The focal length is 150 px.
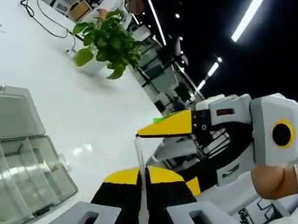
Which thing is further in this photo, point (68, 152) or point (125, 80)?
point (125, 80)

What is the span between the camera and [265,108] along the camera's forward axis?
0.115 m

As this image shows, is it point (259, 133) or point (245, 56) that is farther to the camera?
point (245, 56)

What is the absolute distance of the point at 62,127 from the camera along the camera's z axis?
0.318 meters

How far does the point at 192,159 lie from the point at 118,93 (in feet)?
7.267

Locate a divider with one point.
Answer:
[140,161]

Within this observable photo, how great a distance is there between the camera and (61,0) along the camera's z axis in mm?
1640

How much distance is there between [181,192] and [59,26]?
3.110 feet

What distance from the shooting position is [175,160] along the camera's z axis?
2.904 meters

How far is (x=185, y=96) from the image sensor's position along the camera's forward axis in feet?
16.769

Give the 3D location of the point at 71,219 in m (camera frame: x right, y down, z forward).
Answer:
(-0.033, 0.048, 0.045)

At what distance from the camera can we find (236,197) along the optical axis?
1575 millimetres

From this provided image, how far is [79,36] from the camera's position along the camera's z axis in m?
0.832

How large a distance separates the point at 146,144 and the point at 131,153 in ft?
0.682

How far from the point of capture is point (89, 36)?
51.5cm

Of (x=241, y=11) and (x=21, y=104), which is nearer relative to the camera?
(x=21, y=104)

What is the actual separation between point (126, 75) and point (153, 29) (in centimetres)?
464.4

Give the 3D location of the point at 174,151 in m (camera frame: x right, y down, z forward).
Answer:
(0.247, 0.375, 1.374)
